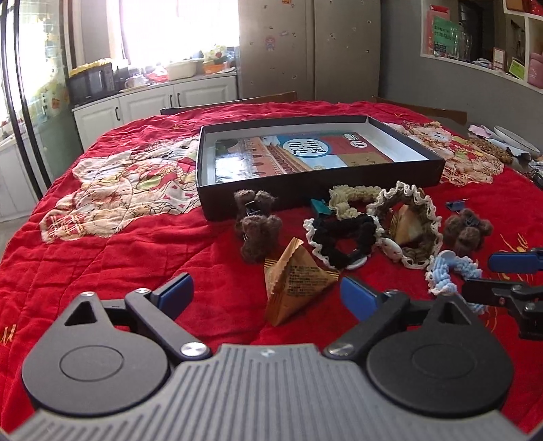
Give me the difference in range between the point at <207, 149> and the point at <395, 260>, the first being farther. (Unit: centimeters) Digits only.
19.9

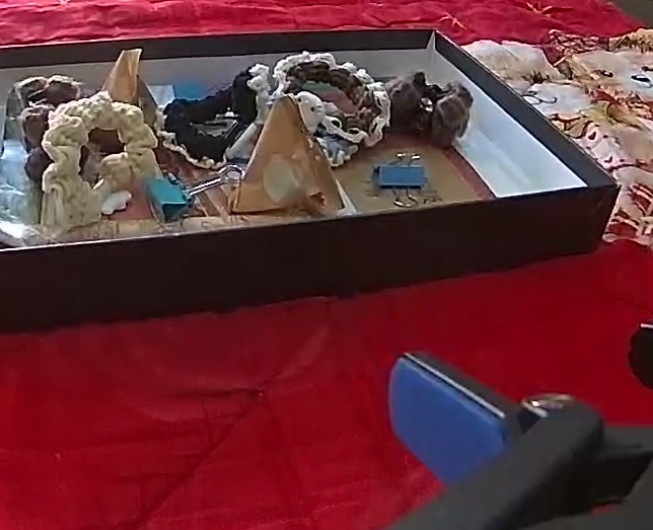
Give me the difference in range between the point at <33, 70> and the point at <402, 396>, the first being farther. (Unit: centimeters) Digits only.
30.0

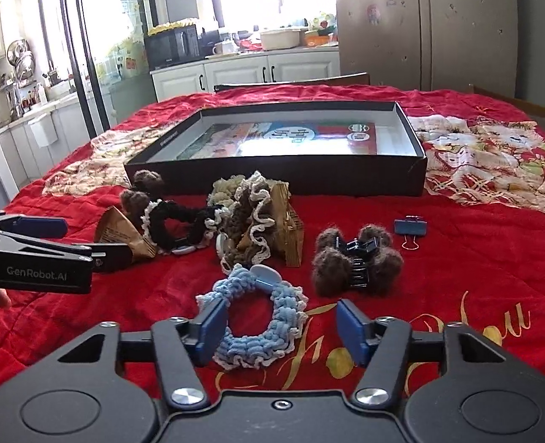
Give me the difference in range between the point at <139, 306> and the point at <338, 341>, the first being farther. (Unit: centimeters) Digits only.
3.8

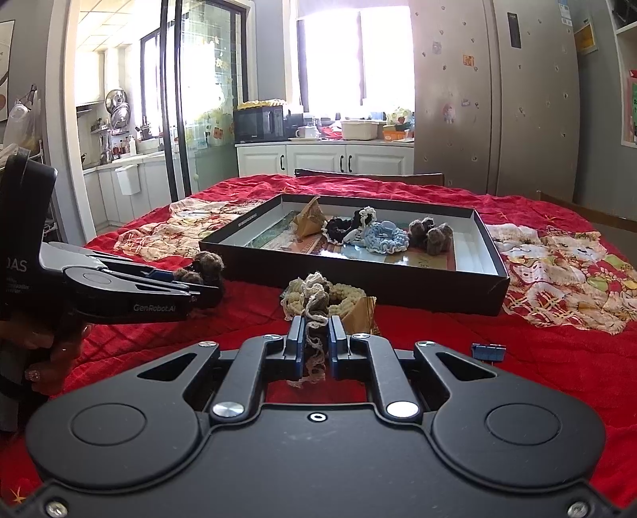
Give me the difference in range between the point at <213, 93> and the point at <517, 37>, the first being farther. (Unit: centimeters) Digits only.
113.4

